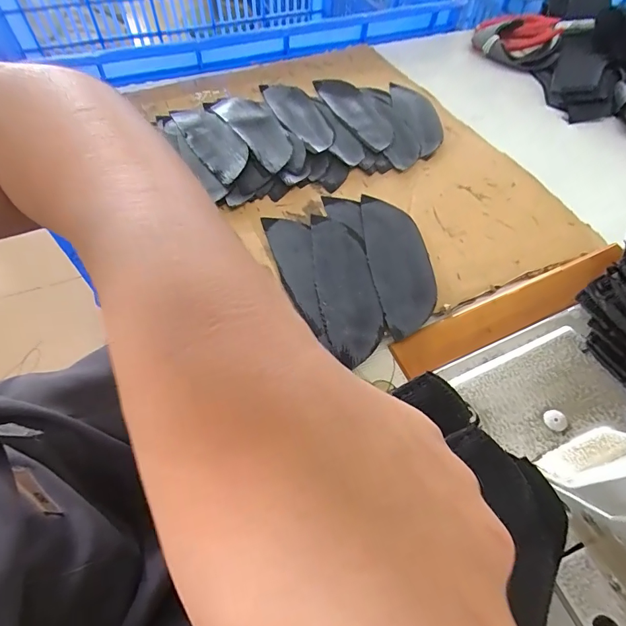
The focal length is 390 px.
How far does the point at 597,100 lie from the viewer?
432mm

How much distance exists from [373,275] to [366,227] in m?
0.048

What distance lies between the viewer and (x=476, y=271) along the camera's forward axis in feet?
0.990

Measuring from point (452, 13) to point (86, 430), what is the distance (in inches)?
28.53

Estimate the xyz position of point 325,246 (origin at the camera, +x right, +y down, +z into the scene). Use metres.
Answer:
(0.010, -0.053, 0.312)

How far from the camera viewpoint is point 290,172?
1.162ft

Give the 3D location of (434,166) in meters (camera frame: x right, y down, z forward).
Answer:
(0.117, -0.142, 0.376)

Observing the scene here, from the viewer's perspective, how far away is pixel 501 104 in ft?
1.517

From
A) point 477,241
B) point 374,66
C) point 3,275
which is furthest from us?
point 3,275

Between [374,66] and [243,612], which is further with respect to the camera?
[374,66]

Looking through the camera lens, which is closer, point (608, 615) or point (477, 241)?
point (608, 615)

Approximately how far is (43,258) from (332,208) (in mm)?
1177

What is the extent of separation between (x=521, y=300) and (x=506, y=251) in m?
0.056

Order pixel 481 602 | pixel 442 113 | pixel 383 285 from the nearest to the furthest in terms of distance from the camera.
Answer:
pixel 481 602
pixel 383 285
pixel 442 113

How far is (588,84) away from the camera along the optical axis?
43.7cm

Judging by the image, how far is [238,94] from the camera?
0.431 m

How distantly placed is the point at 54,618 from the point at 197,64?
0.553m

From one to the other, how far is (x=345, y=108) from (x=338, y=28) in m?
0.170

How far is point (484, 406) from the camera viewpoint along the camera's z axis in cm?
23.2

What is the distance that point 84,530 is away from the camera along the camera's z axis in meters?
0.317

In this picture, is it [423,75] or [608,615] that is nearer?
[608,615]

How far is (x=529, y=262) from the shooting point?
0.310m

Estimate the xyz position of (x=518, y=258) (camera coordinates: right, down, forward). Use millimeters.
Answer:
(166, -44, 313)
